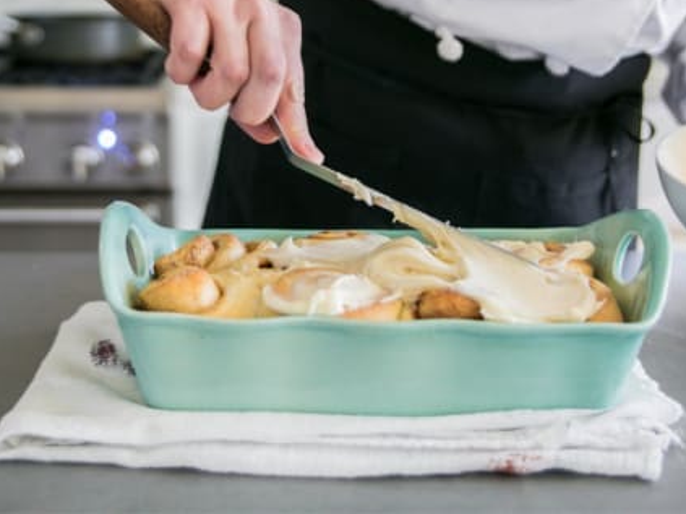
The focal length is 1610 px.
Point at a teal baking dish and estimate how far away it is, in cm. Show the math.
Location: (381, 347)
Opposite edges: (124, 338), (654, 323)
Size in pixels = √((654 − 124)² + (338 − 323)²) = 530 px
Real size ≈ 31.5 cm
Distance from the camera = focal length × real size ÷ size in pixels = 1610 × 31.5 ÷ 530 = 95.7 cm
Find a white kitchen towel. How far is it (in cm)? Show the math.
Location: (305, 443)
Opposite edges: (13, 409), (665, 448)
Size in pixels = √((665 − 13)² + (448 − 409)²) = 653 px
Real size ≈ 38.6 cm
Distance from the camera = focal length × real size ÷ size in pixels = 1610 × 38.6 ÷ 653 = 95.2 cm
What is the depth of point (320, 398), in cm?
96.3
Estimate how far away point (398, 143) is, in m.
1.383
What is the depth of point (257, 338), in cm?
94.0
